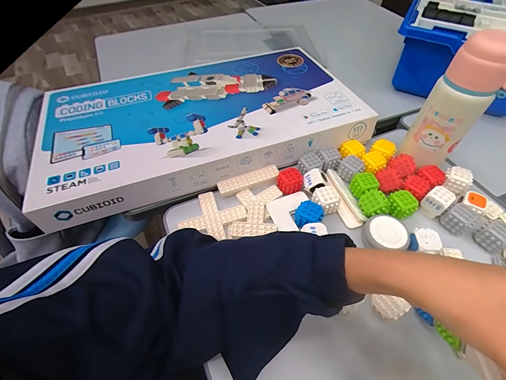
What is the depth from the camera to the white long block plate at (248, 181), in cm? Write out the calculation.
Opposite edges: (218, 190), (279, 171)
Physical size across the view ≈ 10.2 cm
Size in pixels = √((279 - 218)² + (190 - 171)²) = 64 px
Focal length ≈ 270 px
Depth = focal length · physical size / size in pixels = 270 · 10.2 / 64 = 43.0 cm
